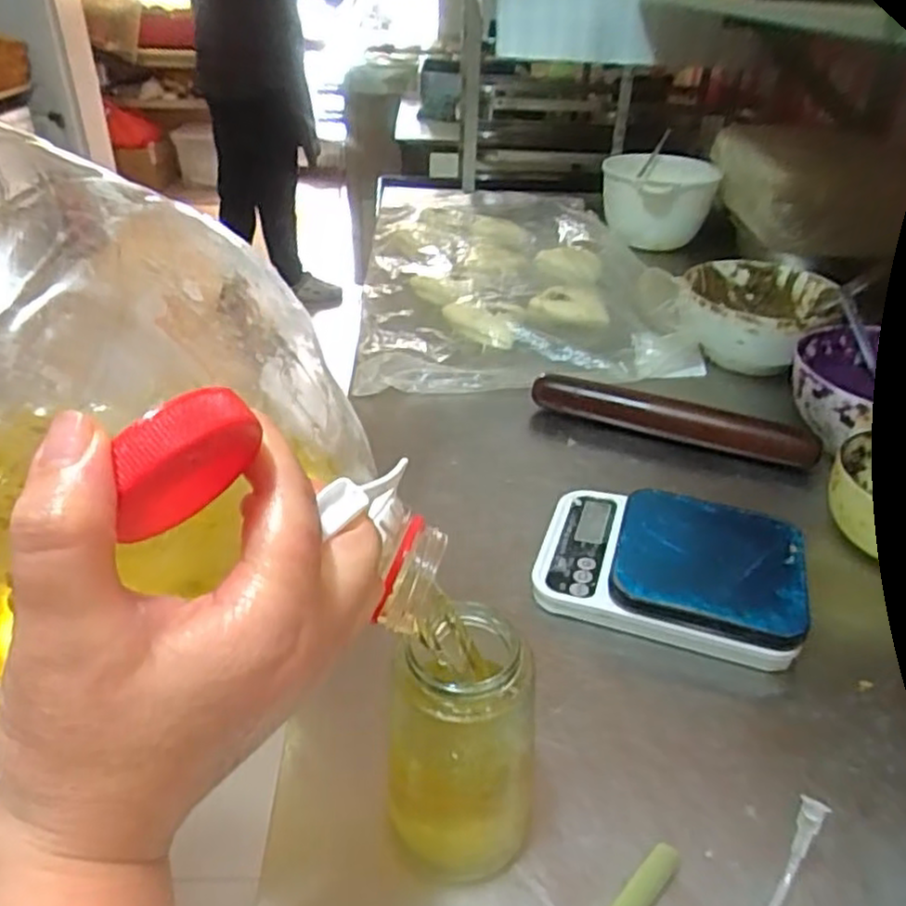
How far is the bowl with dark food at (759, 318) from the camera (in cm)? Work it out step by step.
Edges: (682, 315), (840, 315)
Actual span ~ 18.4 cm
Span in the image = 840 - 682 = 158 px
Focal length ~ 730 px
Depth = focal length * actual span / span in the image = 730 * 18.4 / 158 = 85.0 cm
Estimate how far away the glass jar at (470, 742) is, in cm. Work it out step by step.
Edges: (459, 604), (459, 881)
Actual span ~ 13.3 cm
Span in the image = 881 - 604 = 277 px
Depth = focal length * actual span / span in the image = 730 * 13.3 / 277 = 35.1 cm
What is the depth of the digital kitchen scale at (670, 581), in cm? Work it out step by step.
Edges: (542, 540), (811, 614)
Actual span ~ 20.7 cm
Span in the image = sqrt((811 - 542)**2 + (614 - 540)**2) = 279 px
Depth = focal length * actual span / span in the image = 730 * 20.7 / 279 = 54.2 cm
